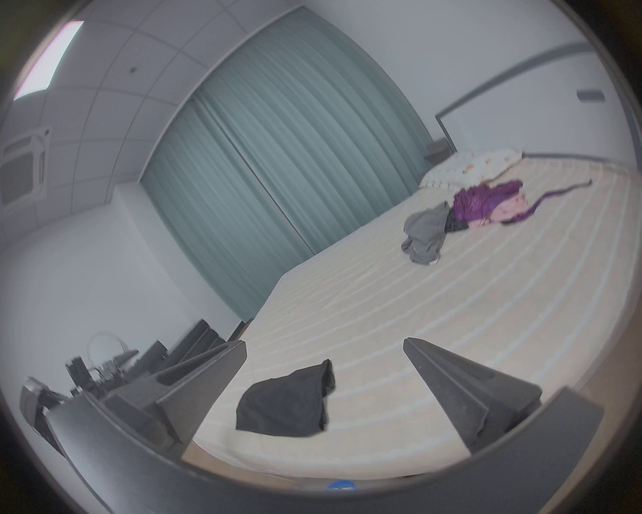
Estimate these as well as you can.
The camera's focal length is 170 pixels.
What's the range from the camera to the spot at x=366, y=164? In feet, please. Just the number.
4.9

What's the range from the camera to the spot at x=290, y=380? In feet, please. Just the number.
1.4

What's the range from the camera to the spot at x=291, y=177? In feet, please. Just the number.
5.3

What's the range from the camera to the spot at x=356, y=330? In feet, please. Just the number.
1.6

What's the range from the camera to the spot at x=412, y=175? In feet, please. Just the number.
4.9

